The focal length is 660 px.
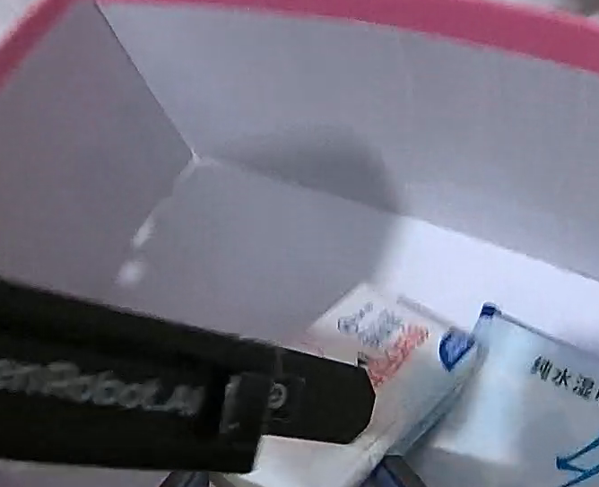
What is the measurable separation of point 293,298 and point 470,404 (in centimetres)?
7.9

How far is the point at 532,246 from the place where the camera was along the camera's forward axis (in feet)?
0.701

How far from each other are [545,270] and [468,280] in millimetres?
27

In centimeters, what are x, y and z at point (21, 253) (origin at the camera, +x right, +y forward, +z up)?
(-10.0, 22.6, -0.2)

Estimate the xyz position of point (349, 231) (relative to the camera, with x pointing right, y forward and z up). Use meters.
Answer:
(0.018, 0.248, 0.004)

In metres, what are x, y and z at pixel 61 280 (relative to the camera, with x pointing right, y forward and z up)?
(-0.092, 0.247, -0.013)

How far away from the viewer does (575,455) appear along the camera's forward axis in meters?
0.169

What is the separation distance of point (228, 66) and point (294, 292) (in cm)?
8.3

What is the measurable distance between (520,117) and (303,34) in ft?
0.211

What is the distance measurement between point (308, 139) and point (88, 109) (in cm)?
8.1

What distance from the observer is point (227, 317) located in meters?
0.243

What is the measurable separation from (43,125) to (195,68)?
0.186ft

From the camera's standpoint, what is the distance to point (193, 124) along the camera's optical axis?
267 millimetres

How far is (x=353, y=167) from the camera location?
233 mm

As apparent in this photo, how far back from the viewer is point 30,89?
0.687 ft

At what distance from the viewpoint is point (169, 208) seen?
0.281 meters

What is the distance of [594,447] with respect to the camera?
16.8 centimetres

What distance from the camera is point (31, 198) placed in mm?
224
